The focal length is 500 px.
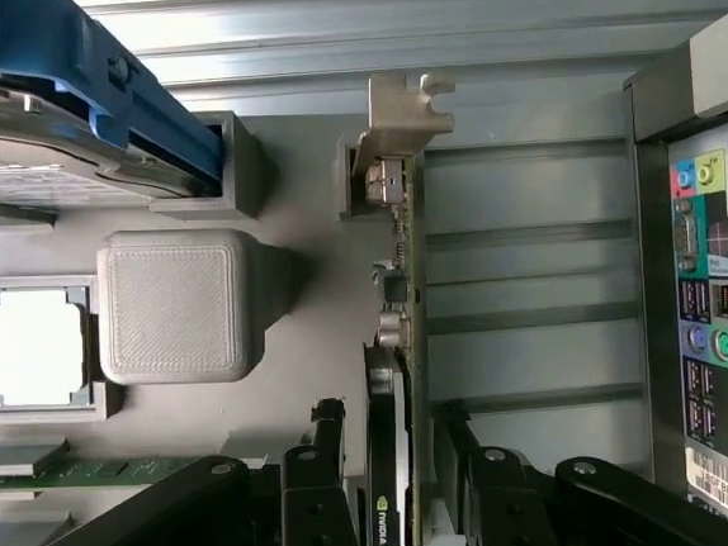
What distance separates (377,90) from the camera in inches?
4.35

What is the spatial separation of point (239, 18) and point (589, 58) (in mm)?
168

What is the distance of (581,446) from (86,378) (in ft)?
0.759

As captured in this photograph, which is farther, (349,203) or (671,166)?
(671,166)

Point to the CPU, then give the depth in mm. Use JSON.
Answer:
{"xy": [31, 349], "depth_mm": 214}

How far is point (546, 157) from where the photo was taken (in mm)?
237

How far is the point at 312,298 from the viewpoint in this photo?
0.232m

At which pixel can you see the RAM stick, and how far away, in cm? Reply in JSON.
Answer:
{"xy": [80, 473], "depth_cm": 21.5}

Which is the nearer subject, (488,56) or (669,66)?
(669,66)

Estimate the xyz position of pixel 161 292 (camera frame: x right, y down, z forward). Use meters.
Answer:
(-0.037, 0.003, 0.091)

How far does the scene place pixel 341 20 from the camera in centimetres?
23.4

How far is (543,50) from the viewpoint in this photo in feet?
0.774

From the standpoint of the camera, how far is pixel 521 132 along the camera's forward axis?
0.777ft

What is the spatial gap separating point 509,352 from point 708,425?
0.086 m

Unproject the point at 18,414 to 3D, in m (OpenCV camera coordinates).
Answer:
(-0.152, 0.062, 0.217)

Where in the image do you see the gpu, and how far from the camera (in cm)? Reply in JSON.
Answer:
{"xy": [401, 274], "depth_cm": 16.1}

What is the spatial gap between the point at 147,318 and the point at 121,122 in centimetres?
4.8

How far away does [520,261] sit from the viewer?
23.9 cm

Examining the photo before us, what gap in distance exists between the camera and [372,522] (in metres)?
0.160

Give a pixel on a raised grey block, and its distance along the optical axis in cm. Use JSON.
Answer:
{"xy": [182, 304], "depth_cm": 9.1}

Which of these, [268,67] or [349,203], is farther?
[268,67]
